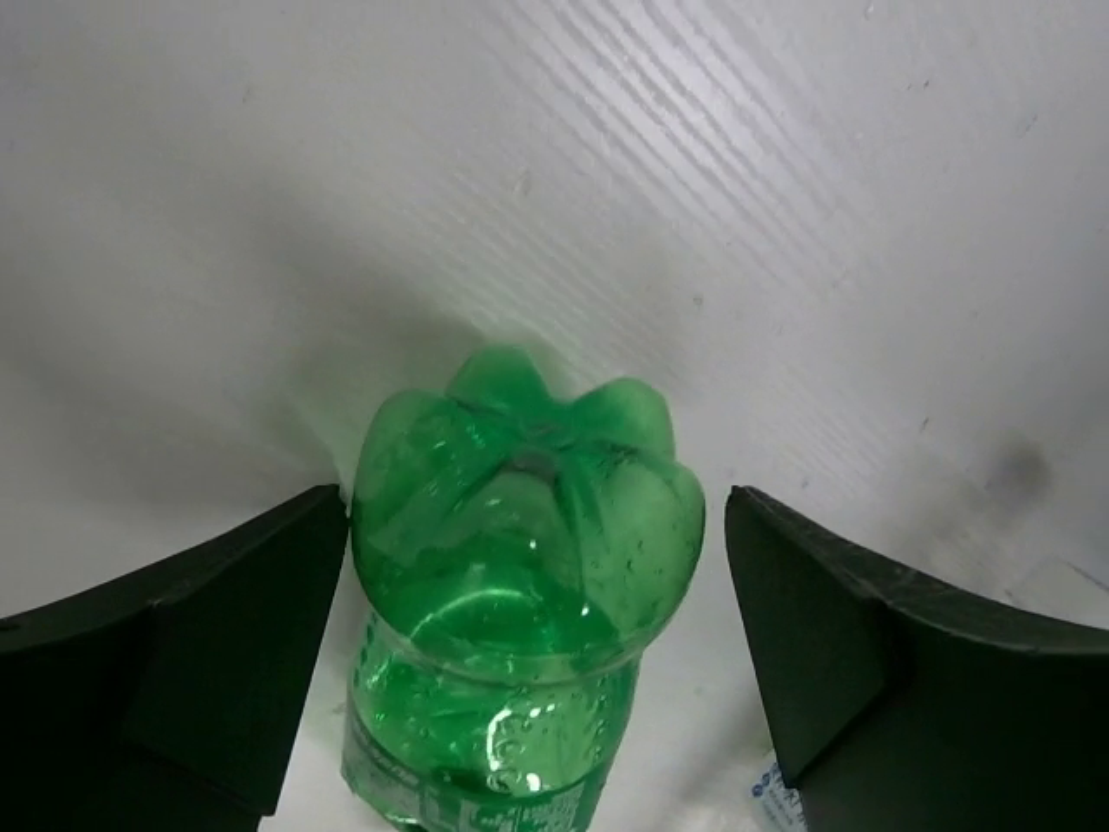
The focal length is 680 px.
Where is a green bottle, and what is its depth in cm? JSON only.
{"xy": [529, 524], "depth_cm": 10.0}
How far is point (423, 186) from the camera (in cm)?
12.6
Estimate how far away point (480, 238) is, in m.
0.134
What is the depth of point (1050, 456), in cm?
21.8
